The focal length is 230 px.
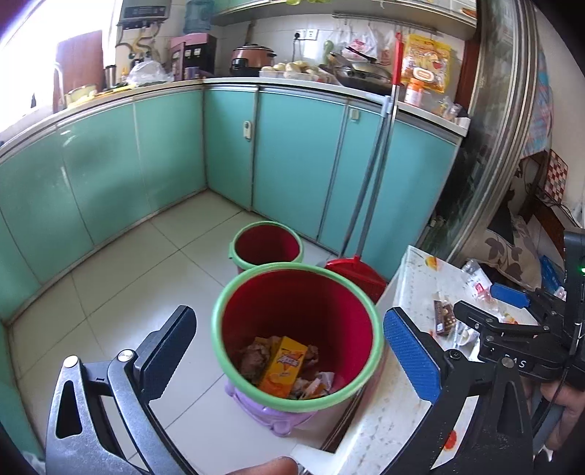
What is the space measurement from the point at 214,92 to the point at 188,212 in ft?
2.375

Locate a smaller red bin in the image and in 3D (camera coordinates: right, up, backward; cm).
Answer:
[266, 248], at (-8.4, -3.3, -89.1)

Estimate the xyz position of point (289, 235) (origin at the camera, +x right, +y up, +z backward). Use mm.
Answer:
(7, 17, -824)

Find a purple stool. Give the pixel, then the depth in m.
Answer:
(278, 416), 0.378 m

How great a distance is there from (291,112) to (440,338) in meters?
0.914

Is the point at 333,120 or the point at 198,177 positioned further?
the point at 198,177

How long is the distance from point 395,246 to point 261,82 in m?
0.909

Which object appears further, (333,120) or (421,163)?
(333,120)

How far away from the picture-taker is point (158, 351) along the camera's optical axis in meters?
0.070

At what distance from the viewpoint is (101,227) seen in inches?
34.54

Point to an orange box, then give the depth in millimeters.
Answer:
(282, 367), 376 millimeters

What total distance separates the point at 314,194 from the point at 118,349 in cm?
104.7

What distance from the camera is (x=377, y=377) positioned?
279mm

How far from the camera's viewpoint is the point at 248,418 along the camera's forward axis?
51.8cm

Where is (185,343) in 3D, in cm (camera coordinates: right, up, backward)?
(-5.0, -5.0, -9.2)

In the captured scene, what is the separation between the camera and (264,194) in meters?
1.153

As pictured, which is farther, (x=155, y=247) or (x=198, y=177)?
(x=198, y=177)

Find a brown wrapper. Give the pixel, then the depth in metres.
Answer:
(444, 317), 0.328 metres

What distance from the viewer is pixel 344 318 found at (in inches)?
15.23

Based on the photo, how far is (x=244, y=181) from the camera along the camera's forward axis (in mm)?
1184

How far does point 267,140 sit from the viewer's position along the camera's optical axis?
97.0 cm

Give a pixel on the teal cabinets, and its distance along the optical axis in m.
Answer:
(293, 164), 0.960 m
